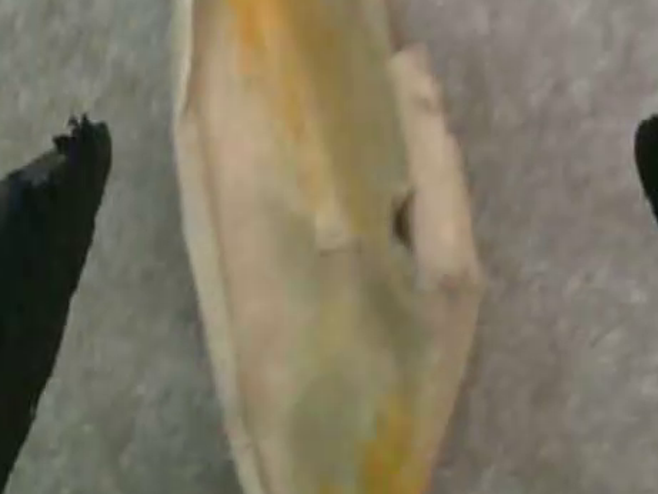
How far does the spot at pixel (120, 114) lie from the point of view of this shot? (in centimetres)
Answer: 21 centimetres
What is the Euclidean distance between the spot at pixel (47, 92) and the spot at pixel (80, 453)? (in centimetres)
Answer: 8 centimetres
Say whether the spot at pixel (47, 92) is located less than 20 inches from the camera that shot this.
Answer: Yes
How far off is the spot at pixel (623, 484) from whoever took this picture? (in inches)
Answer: 9 inches
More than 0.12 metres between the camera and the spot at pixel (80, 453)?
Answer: Yes
